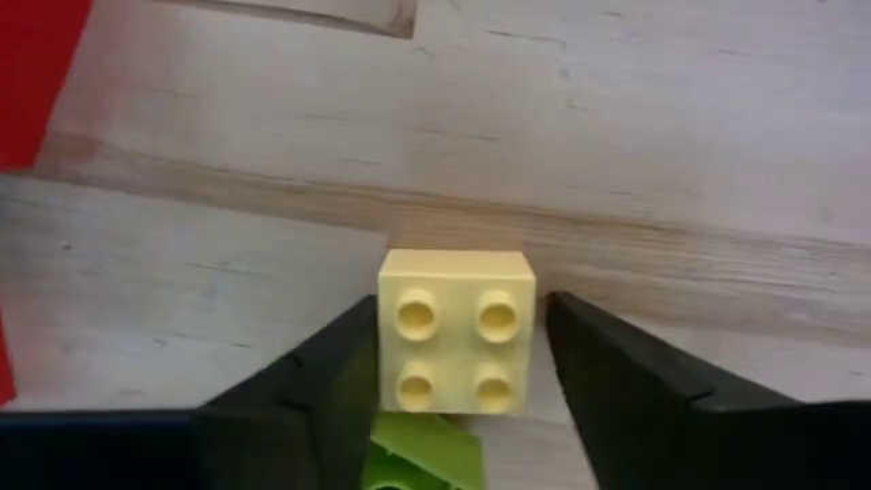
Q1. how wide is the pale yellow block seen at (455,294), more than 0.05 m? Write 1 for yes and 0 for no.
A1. 0

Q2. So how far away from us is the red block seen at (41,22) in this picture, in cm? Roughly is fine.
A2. About 9 cm.

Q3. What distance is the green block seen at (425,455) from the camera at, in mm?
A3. About 95 mm.

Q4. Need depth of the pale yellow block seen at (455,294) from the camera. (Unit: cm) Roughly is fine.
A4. About 9 cm.

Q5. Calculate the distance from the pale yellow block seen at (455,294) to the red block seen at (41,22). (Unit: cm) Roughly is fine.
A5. About 10 cm.

